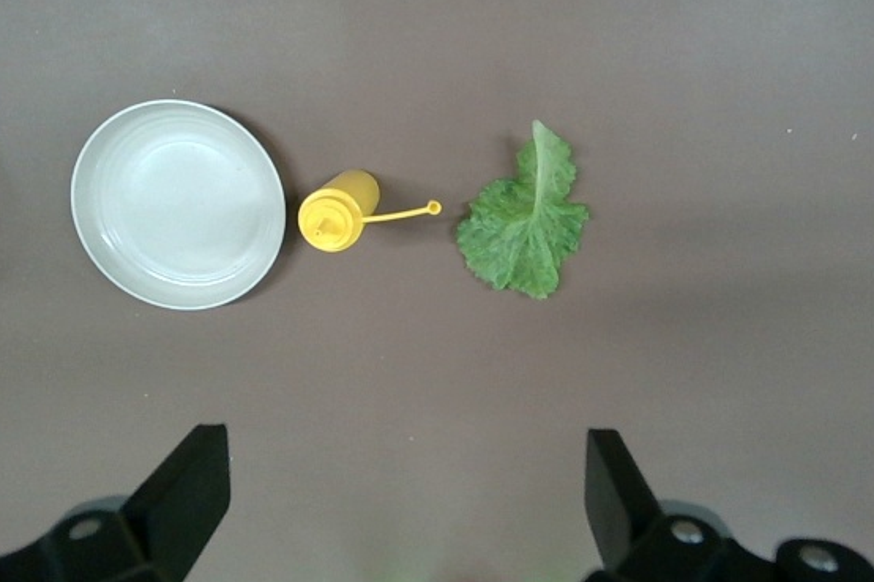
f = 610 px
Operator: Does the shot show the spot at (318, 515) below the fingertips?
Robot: yes
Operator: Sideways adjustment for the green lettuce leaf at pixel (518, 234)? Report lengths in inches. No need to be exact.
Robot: 3 in to the right
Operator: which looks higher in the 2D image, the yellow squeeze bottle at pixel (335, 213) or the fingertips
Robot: the yellow squeeze bottle at pixel (335, 213)
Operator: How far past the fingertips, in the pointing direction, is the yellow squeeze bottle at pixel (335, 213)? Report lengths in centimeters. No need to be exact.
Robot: 28 cm
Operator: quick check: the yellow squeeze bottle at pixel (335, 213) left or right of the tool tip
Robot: left
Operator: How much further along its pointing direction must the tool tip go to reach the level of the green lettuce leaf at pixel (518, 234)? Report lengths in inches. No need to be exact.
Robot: 16 in
